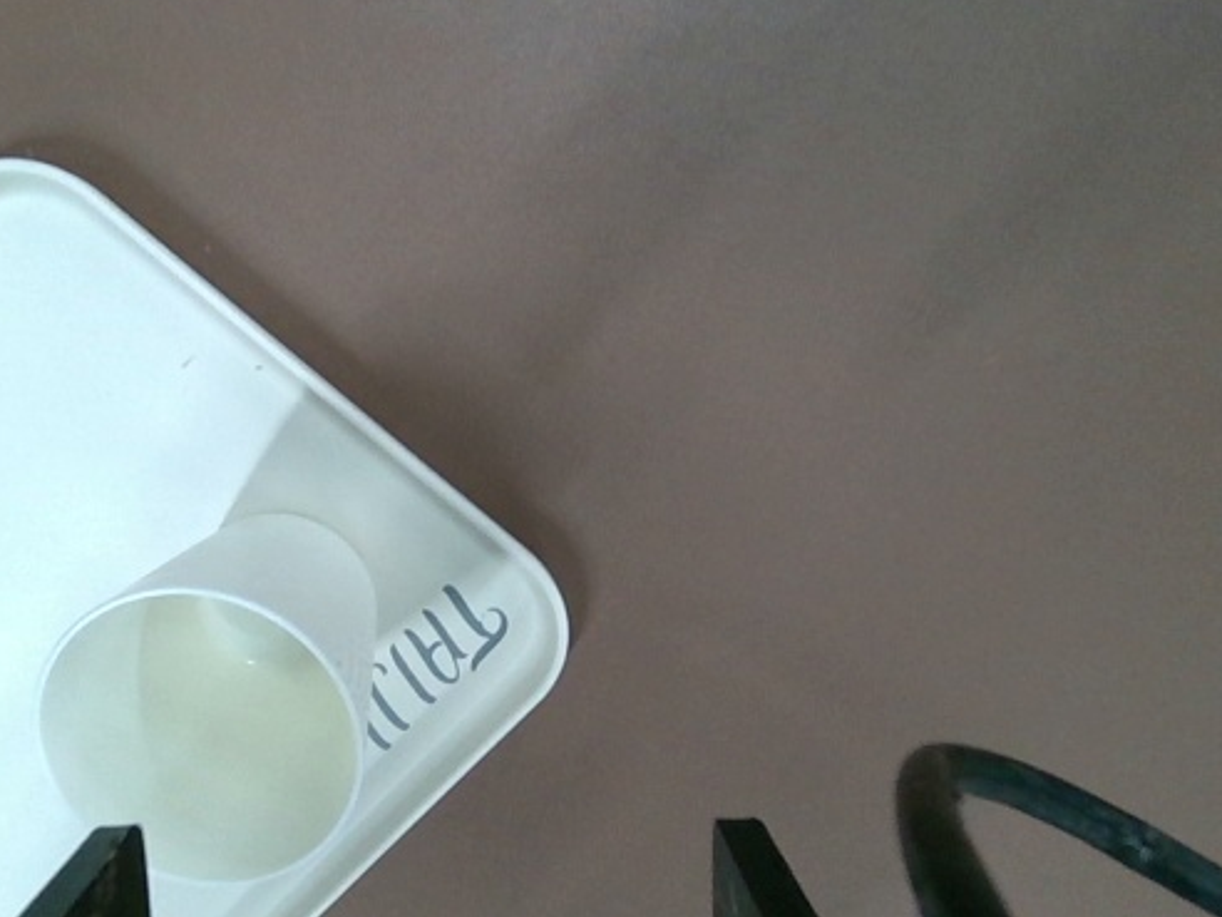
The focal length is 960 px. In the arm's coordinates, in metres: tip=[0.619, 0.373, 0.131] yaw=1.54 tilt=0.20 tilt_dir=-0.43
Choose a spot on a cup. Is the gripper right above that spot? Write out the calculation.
Cup: at (242, 674)
Spot straight below the gripper: (484, 559)
Offset right in the picture ≈ -0.071 m
Offset up in the picture ≈ -0.031 m
Picture right, in the arm's axes = (cos(yaw), sin(yaw)) = (cos(1.54), sin(1.54)) = (0.031, 1.000)
Picture up, in the arm's axes = (-sin(yaw), cos(yaw)) = (-1.000, 0.031)
Move = offset right * picture right + offset up * picture up = -0.071 * (0.031, 1.000) + (-0.031) * (-1.000, 0.031) = (0.029, -0.072) m
New position = tip + move = (0.619, 0.373) + (0.029, -0.072) = (0.648, 0.301) m
Distance to move = sqrt(0.029^2 + (-0.072)^2) = 0.078 m
Lined up (within 0.02 m)? 0.078 >= 0.02, so no
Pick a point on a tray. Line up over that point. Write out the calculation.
Tray: at (43, 406)
Spot straight below the gripper: (484, 559)
Offset right in the picture ≈ -0.128 m
Offset up in the picture ≈ 0.046 m
Picture right, in the arm's axes = (cos(yaw), sin(yaw)) = (cos(1.54), sin(1.54)) = (0.031, 1.000)
Picture up, in the arm's axes = (-sin(yaw), cos(yaw)) = (-1.000, 0.031)
Move = offset right * picture right + offset up * picture up = -0.128 * (0.031, 1.000) + 0.046 * (-1.000, 0.031) = (-0.050, -0.127) m
New position = tip + move = (0.619, 0.373) + (-0.050, -0.127) = (0.569, 0.246) m
Distance to move = sqrt((-0.050)^2 + (-0.127)^2) = 0.136 m
Already lined up (within 0.02 m)? 0.136 >= 0.02, so no
